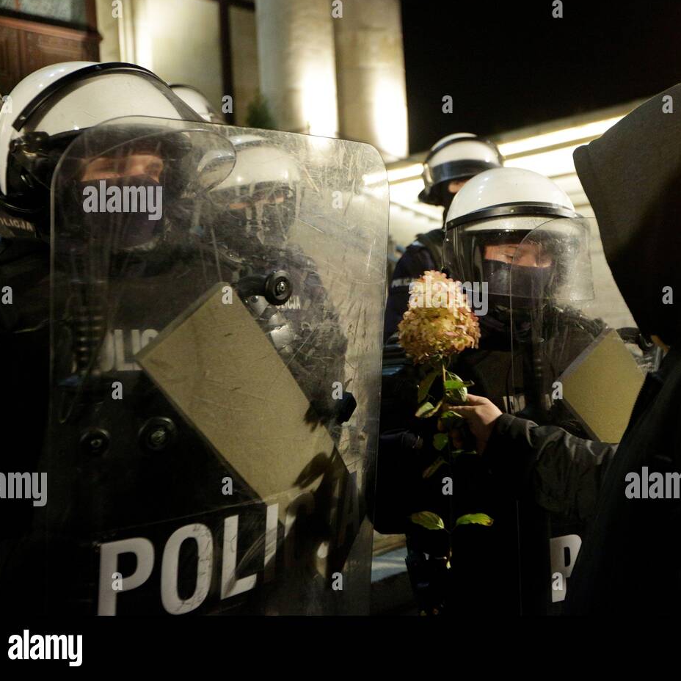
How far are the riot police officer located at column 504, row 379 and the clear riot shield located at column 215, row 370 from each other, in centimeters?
That's roughly 97.3cm.
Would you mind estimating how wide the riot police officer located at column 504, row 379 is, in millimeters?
My estimate is 468mm.
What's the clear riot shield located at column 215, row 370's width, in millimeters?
My estimate is 480mm.
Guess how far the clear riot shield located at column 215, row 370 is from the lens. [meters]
Roughly 1.451m.
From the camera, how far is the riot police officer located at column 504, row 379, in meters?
2.299m, roughly.
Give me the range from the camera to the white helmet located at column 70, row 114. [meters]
The depth is 1.762m.
